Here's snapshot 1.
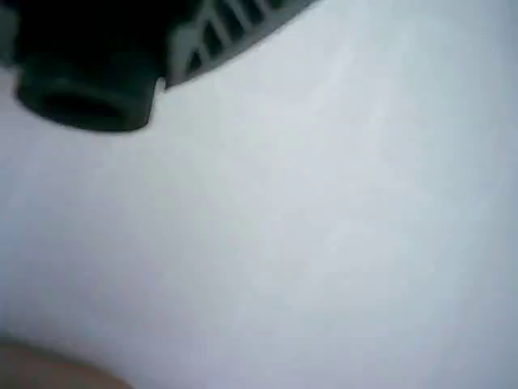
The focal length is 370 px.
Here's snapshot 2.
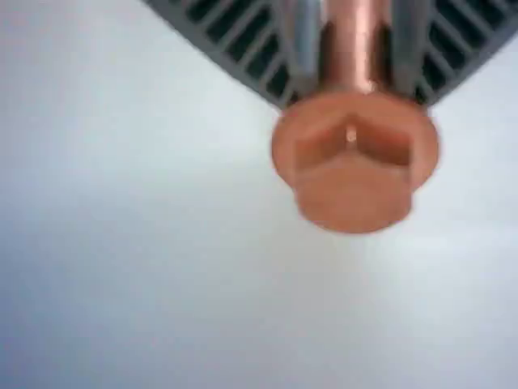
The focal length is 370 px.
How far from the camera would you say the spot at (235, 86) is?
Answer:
About 123 mm
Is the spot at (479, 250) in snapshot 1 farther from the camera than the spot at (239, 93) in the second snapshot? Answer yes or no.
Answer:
Yes
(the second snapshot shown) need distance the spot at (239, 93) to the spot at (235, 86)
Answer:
About 3 mm
